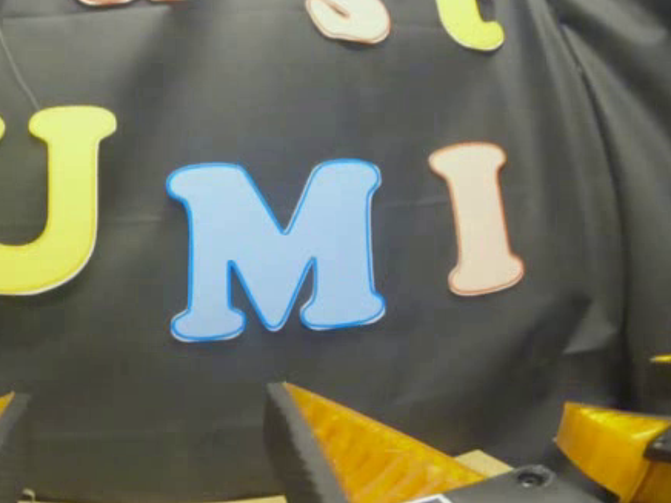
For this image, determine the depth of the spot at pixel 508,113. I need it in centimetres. 98.1 cm.
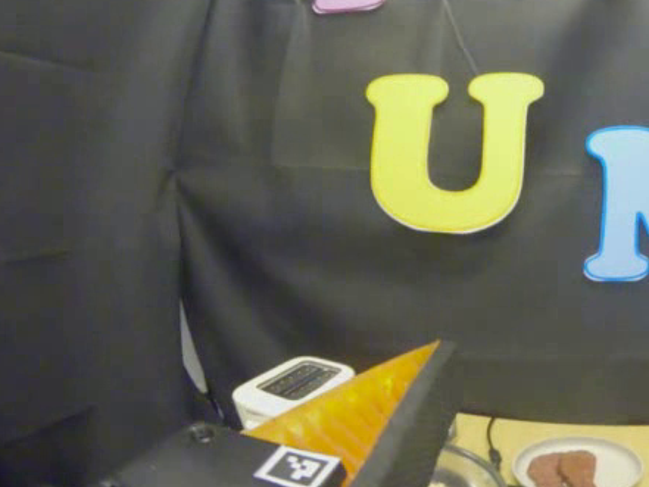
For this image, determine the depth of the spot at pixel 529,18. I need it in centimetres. 69.4 cm.
